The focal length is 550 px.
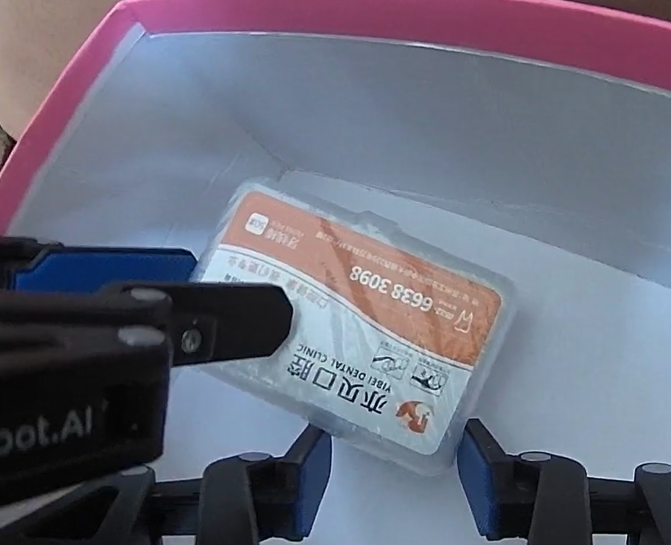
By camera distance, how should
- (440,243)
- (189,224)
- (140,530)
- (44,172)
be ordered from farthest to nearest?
(189,224) > (440,243) > (44,172) > (140,530)

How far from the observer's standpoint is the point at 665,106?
87mm

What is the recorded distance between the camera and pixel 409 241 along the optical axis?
0.480ft

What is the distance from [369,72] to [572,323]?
100 millimetres

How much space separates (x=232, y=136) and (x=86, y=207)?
68 millimetres

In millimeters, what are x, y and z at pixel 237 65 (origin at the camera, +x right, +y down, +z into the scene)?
(-32, -67, 169)

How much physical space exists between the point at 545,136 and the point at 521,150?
1.2 centimetres

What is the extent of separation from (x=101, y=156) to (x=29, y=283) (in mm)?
64

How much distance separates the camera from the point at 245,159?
0.766ft

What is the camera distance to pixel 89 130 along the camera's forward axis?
17.6 centimetres

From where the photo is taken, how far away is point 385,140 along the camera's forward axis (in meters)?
0.170

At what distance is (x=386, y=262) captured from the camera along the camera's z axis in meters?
0.144

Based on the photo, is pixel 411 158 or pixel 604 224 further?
pixel 411 158

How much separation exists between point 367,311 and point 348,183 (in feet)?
0.309

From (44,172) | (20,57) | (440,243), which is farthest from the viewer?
(20,57)

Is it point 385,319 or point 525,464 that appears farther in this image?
point 385,319

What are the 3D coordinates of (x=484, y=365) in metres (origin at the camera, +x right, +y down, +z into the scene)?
(0.037, 0.023, 0.132)

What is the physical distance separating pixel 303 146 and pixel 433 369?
0.112 metres

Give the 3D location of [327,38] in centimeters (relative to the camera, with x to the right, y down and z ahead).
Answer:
(-0.3, -5.8, 13.0)

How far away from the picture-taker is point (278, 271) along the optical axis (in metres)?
0.152

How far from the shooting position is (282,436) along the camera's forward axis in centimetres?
20.0

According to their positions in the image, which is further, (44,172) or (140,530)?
(44,172)

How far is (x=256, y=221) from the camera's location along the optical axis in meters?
0.161
